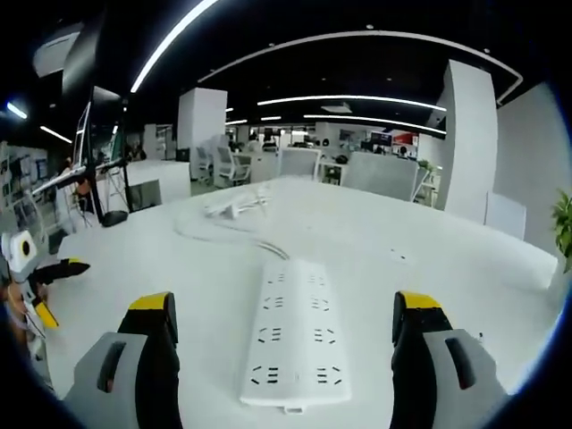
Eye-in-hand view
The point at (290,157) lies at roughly 183 cm from the camera.
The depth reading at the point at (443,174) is 202 cm.
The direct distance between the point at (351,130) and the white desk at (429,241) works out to 420 cm.
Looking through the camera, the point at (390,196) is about 96 cm away.
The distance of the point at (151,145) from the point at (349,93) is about 513 cm.
